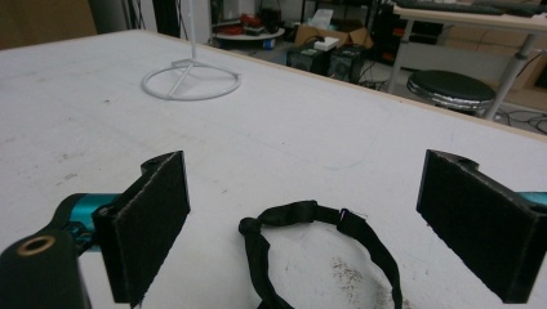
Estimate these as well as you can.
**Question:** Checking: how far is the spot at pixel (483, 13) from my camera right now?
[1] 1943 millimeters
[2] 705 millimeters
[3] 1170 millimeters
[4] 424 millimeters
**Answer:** 3

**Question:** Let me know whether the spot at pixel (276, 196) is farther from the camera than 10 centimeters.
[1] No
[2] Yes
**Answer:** 2

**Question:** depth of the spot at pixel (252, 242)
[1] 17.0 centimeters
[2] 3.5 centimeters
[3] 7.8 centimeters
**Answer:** 1

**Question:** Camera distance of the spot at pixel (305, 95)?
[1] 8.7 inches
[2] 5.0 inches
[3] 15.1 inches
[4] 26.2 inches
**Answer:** 3

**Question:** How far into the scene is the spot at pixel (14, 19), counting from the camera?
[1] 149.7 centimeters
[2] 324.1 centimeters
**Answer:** 1

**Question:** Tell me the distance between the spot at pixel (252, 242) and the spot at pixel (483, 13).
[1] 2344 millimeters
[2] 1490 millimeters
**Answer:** 2

